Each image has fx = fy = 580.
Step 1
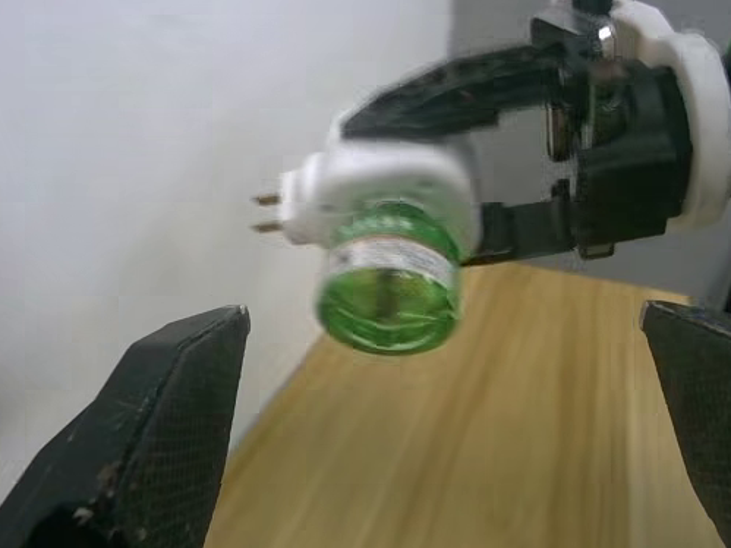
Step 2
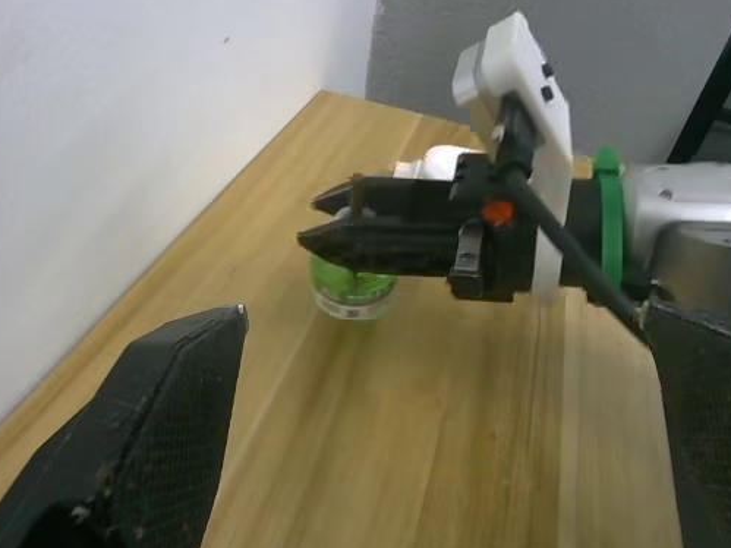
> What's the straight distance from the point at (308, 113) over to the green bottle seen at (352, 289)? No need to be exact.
23cm
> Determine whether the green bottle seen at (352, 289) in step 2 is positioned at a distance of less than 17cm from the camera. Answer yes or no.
no
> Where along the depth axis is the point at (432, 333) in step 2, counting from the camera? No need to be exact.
29cm
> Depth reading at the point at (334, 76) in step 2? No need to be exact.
59cm
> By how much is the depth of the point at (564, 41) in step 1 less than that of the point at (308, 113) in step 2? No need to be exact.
30cm
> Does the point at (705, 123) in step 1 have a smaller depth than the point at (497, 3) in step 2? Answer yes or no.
yes
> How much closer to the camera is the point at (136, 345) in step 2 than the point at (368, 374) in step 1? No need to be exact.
31cm
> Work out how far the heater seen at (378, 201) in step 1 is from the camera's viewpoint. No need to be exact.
16cm
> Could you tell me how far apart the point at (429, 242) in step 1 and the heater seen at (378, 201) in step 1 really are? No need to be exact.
2cm
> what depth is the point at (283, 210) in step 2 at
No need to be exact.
36cm
